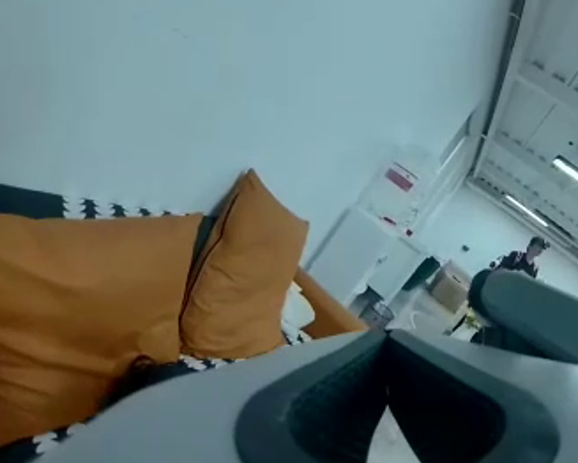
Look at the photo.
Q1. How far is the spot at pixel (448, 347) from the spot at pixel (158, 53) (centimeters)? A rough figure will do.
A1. roughly 61 cm

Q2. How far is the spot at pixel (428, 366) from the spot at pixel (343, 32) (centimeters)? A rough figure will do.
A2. roughly 87 cm

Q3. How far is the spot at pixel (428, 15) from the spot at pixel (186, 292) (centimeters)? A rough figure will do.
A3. roughly 133 cm

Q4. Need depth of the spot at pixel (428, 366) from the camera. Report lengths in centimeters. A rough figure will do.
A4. roughly 7 cm

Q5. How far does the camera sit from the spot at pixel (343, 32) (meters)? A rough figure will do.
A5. roughly 0.66 m

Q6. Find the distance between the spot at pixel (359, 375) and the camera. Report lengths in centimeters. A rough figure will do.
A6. roughly 9 cm

